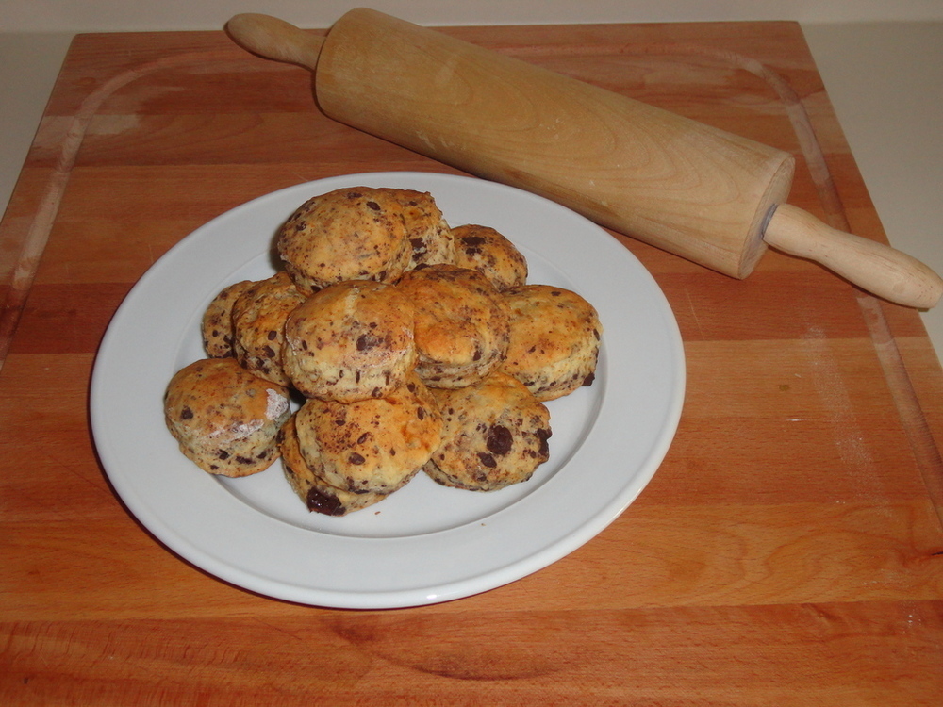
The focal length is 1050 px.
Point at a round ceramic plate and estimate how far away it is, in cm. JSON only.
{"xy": [421, 512], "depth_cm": 48.5}
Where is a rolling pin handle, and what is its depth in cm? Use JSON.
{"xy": [274, 39], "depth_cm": 69.6}
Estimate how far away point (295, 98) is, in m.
0.724
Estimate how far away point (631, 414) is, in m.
0.497
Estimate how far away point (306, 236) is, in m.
0.476
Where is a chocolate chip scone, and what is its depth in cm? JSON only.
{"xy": [371, 438], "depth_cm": 44.7}
